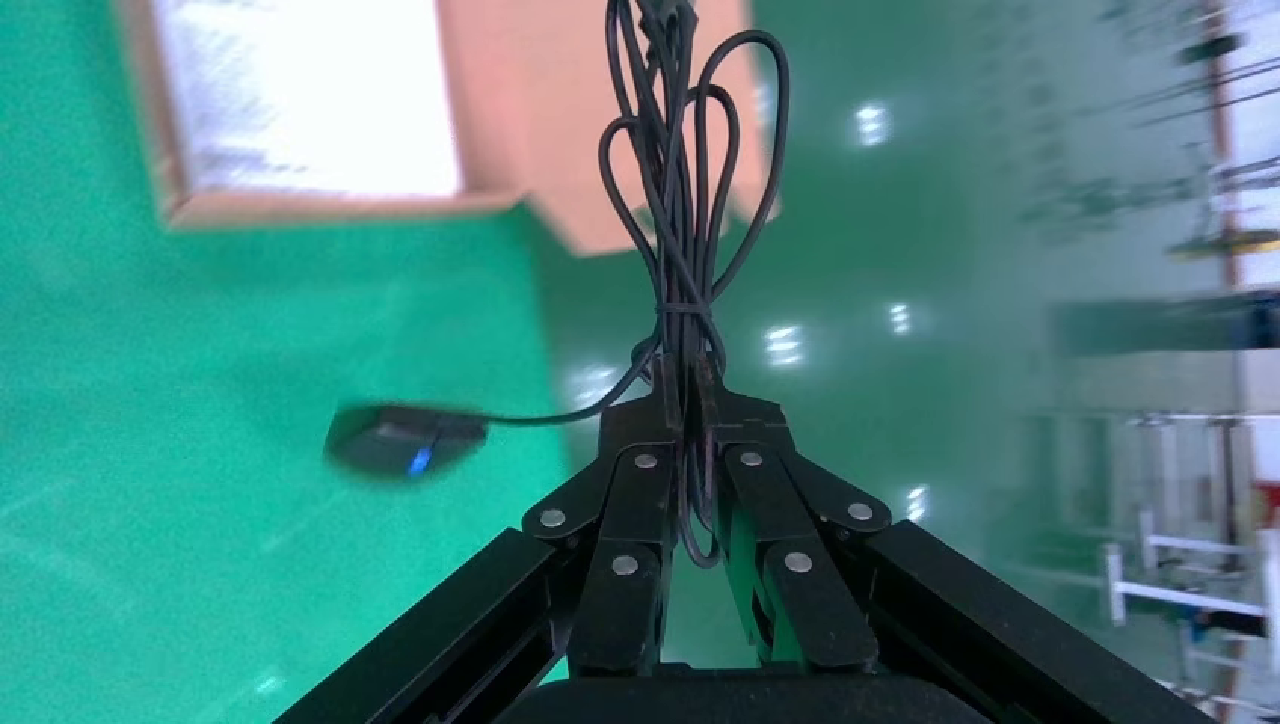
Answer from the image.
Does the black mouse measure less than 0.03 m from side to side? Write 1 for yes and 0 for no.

0

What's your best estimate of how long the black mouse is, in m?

My estimate is 0.090 m.

